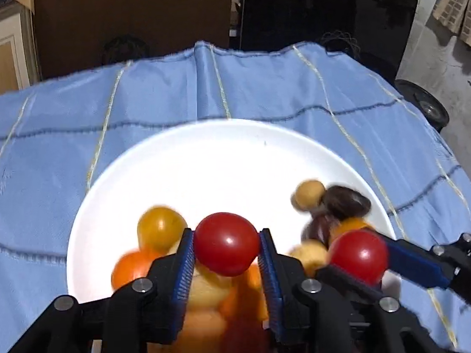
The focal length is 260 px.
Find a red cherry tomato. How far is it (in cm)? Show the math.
Position in the image: (227, 243)
Edge pixels: (198, 223), (252, 261)
Size in the image = sqrt((252 - 198)^2 + (261 - 223)^2) = 66 px
Actual size: about 2.9 cm
Depth = focal length * actual size / size in the image = 260 * 2.9 / 66 = 11.4 cm
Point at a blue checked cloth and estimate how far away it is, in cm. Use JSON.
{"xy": [17, 155], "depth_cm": 24.9}
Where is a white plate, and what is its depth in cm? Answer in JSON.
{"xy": [229, 155], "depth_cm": 25.2}
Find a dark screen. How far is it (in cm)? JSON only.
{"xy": [327, 7], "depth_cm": 91.2}
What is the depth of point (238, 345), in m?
0.130
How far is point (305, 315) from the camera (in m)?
0.070
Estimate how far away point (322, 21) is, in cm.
96.4
